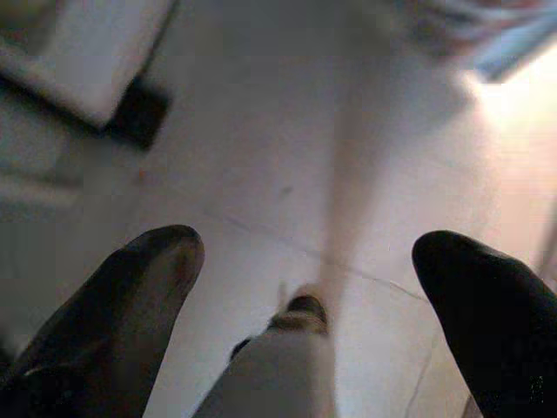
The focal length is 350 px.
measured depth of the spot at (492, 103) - 59.6 centimeters
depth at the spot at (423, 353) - 57.7 centimeters
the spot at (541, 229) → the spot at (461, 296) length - 63.8 centimeters
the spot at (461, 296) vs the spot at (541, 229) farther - the spot at (541, 229)
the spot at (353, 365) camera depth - 58.1 centimeters
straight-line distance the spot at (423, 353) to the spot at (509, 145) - 37.3 centimeters
